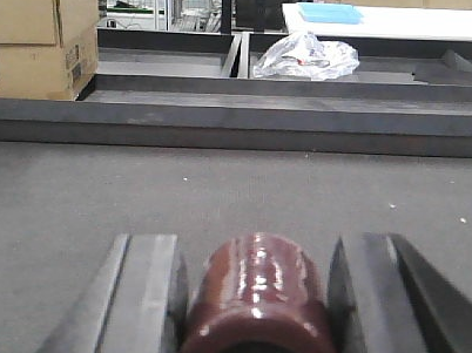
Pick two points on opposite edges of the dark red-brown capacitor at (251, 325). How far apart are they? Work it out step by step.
True span ~ 2.2 cm
Endpoints: (187, 325), (328, 325)
Span in the image = 328 - 187 = 141 px
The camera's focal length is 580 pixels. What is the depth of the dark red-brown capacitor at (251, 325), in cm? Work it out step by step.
Distance = focal length * true span / span in the image = 580 * 2.2 / 141 = 9.0 cm
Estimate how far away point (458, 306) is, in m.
0.087
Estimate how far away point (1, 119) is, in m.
0.931
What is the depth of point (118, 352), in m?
0.078
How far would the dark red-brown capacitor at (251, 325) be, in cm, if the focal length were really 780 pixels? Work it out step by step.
Distance = focal length * true span / span in the image = 780 * 2.2 / 141 = 12.2 cm
